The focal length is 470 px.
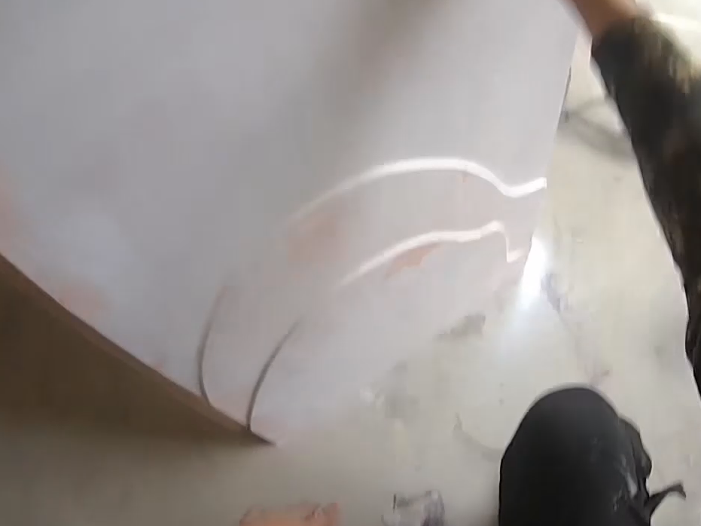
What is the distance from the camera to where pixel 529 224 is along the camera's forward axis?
83.5cm

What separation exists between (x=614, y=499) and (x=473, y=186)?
42.9cm

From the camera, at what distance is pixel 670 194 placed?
257 millimetres

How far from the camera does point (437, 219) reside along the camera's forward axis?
62.0 centimetres

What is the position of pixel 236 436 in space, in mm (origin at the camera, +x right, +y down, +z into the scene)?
(-247, 360, 912)

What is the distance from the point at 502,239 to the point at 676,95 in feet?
1.850

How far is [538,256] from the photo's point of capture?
99.8cm

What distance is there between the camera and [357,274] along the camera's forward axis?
23.97 inches

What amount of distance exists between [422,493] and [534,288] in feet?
1.616

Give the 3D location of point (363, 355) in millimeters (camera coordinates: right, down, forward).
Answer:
(21, 161, 803)

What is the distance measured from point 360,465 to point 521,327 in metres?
0.434

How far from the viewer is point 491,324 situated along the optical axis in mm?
934

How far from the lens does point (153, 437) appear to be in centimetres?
93.4

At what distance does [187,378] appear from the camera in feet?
1.843

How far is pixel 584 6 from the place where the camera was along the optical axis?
0.267 metres

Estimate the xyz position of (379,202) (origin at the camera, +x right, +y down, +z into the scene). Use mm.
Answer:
(32, -68, 522)
